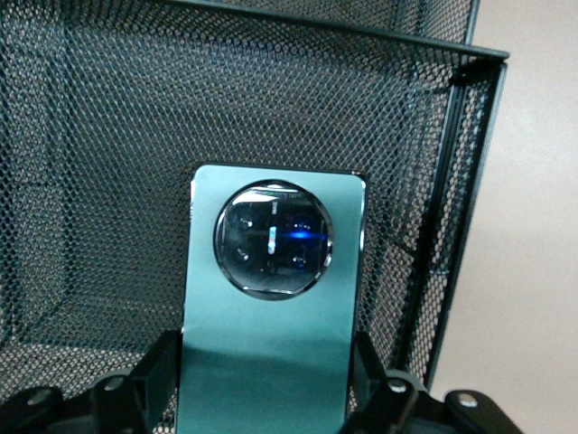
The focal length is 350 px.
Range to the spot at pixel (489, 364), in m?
about 0.33 meters
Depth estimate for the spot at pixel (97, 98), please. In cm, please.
about 26 centimeters
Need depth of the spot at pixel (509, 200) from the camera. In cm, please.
about 29 centimeters
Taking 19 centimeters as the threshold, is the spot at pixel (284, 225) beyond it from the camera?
no
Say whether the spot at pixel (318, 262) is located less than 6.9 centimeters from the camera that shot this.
no
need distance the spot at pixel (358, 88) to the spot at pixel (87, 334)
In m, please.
about 0.28 meters
